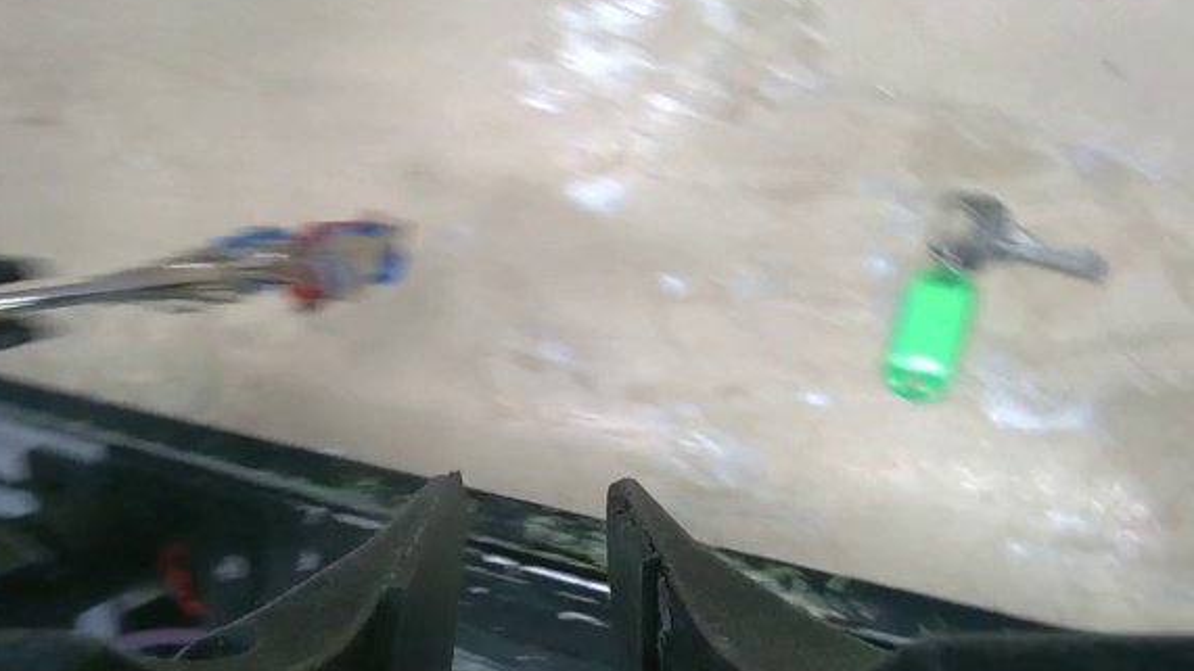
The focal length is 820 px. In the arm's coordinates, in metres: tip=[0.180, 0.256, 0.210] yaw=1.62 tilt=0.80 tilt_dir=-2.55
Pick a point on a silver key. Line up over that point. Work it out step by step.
Silver key: pixel (973, 235)
Going straight down, the gripper lands at: (772, 352)
Gap right in the picture ~ 0.065 m
Gap up in the picture ~ 0.045 m
Picture right, in the arm's axes = (cos(yaw), sin(yaw)) = (cos(1.62), sin(1.62)) = (-0.049, 0.999)
Picture up, in the arm's axes = (-sin(yaw), cos(yaw)) = (-0.999, -0.049)
Move = gap right * picture right + gap up * picture up = 0.065 * (-0.049, 0.999) + 0.045 * (-0.999, -0.049) = (-0.048, 0.063) m
Goal = tip + move = (0.180, 0.256) + (-0.048, 0.063) = (0.132, 0.319) m
Distance to move = sqrt((-0.048)**2 + 0.063**2) = 0.079 m
Already lined up (within 0.02 m)? 0.079 >= 0.02, so no
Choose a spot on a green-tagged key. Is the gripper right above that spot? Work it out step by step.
Green-tagged key: pixel (931, 329)
Going straight down, the gripper lands at: (772, 352)
Gap right in the picture ~ 0.055 m
Gap up in the picture ~ 0.012 m
Picture right, in the arm's axes = (cos(yaw), sin(yaw)) = (cos(1.62), sin(1.62)) = (-0.049, 0.999)
Picture up, in the arm's axes = (-sin(yaw), cos(yaw)) = (-0.999, -0.049)
Move = gap right * picture right + gap up * picture up = 0.055 * (-0.049, 0.999) + 0.012 * (-0.999, -0.049) = (-0.015, 0.054) m
Goal = tip + move = (0.180, 0.256) + (-0.015, 0.054) = (0.165, 0.310) m
Distance to move = sqrt((-0.015)**2 + 0.054**2) = 0.056 m
Lined up (within 0.02 m)? 0.056 >= 0.02, so no
